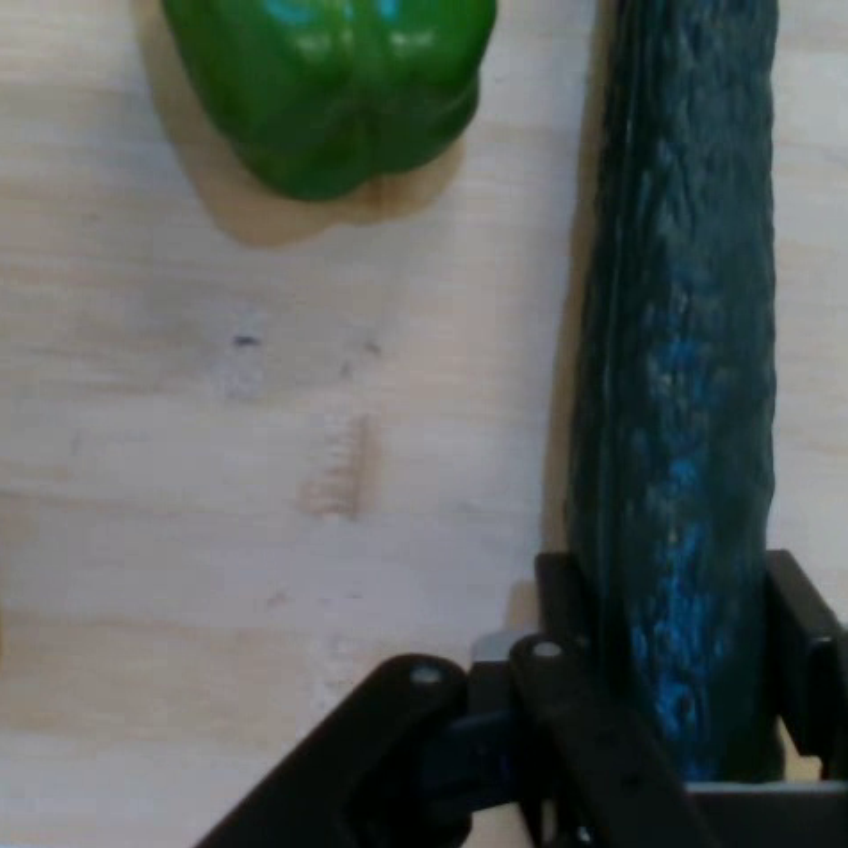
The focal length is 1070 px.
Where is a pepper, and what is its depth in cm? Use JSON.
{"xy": [330, 93], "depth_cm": 19.3}
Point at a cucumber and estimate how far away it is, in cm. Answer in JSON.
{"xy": [670, 489], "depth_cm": 15.9}
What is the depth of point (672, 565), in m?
0.156
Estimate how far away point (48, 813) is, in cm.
21.4
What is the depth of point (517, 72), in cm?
24.8
